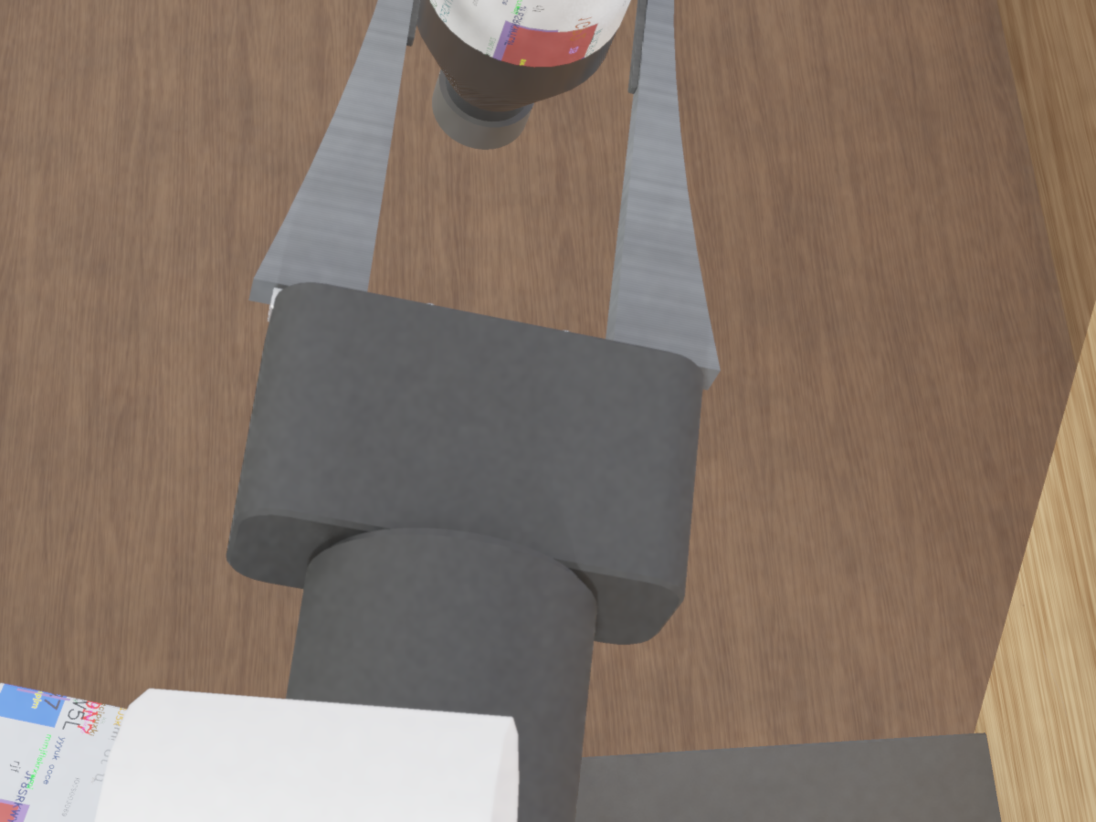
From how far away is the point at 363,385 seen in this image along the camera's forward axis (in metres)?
0.55

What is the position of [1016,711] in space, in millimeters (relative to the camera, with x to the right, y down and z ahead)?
(166, 106, 834)

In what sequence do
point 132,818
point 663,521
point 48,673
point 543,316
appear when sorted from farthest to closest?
point 543,316 > point 48,673 > point 663,521 > point 132,818

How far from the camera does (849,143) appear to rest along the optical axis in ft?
6.35

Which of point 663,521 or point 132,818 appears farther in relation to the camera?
point 663,521

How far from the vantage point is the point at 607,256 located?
1880 millimetres

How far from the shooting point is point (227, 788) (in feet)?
1.18

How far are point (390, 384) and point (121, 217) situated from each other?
140.3cm

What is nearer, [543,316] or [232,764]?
[232,764]

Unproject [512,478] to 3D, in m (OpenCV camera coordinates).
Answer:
(-0.008, 0.016, 0.552)

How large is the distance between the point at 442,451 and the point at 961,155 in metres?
1.44

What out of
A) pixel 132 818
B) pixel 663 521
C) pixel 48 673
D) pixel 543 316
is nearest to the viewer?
pixel 132 818

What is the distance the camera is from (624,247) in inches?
23.83

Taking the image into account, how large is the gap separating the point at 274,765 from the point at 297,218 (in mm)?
250

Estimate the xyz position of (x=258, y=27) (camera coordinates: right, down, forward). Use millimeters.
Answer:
(-249, -329, 2026)

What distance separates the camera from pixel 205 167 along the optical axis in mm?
1942

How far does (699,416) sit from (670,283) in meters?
0.04

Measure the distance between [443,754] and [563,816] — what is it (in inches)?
6.50

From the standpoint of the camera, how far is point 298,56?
2006 mm

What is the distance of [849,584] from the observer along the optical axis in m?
1.71

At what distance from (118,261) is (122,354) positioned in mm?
92

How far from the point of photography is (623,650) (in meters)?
1.69
